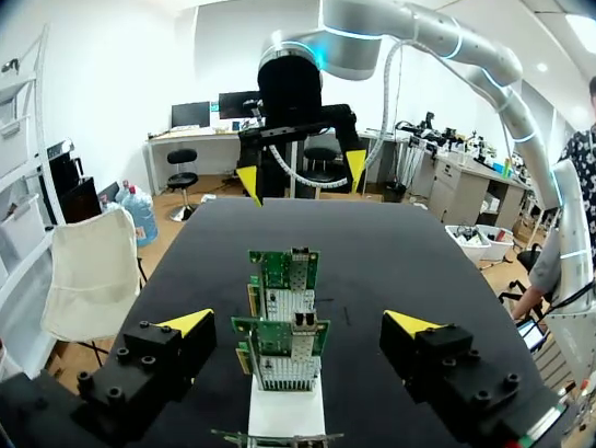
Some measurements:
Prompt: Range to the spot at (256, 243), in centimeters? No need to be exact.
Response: 47

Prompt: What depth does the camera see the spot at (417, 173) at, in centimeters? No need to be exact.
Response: 227

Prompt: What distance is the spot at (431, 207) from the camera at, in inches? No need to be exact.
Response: 77

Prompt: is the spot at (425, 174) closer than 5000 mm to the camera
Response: Yes

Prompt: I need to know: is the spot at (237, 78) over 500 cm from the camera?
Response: No

